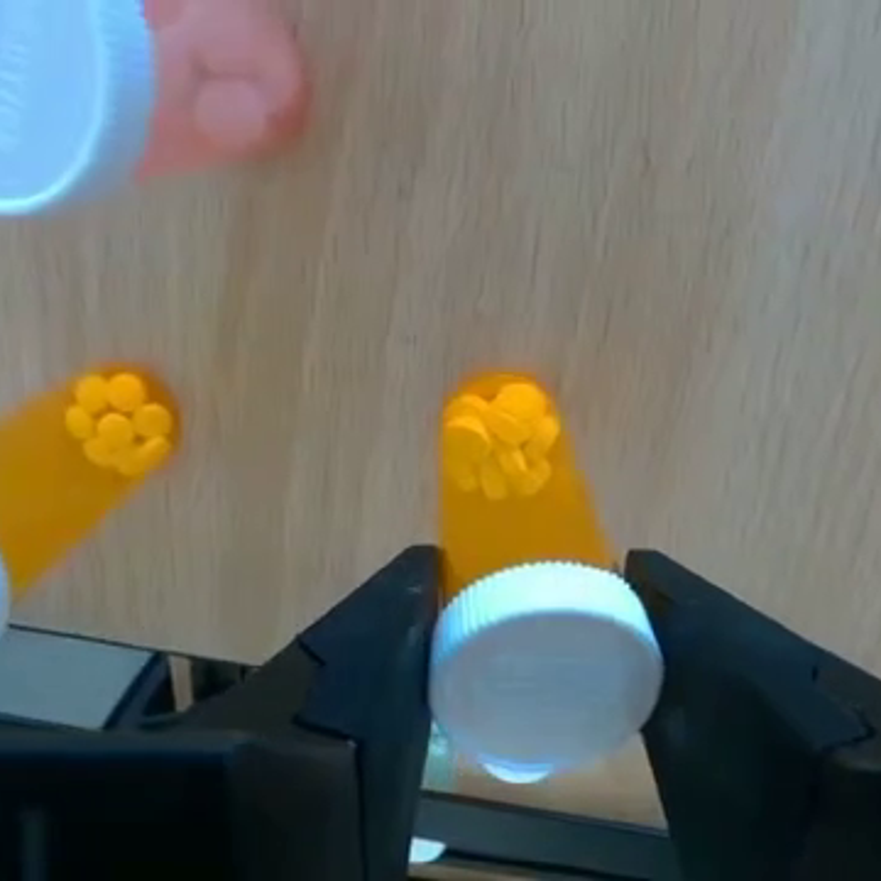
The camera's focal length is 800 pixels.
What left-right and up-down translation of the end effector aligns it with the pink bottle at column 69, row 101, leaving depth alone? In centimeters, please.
Shift 4.4 centimeters left and 6.0 centimeters up.
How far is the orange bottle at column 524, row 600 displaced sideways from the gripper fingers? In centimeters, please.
0.4 centimeters left, approximately.
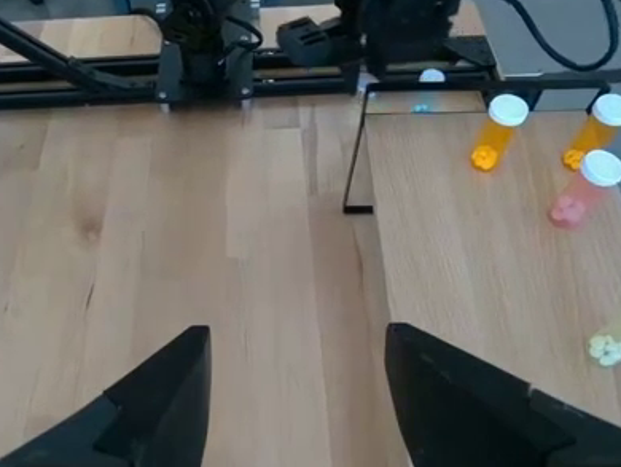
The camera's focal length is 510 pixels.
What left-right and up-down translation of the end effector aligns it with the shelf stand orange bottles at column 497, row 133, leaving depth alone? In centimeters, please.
Shift 17.4 centimeters right and 0.9 centimeters up.
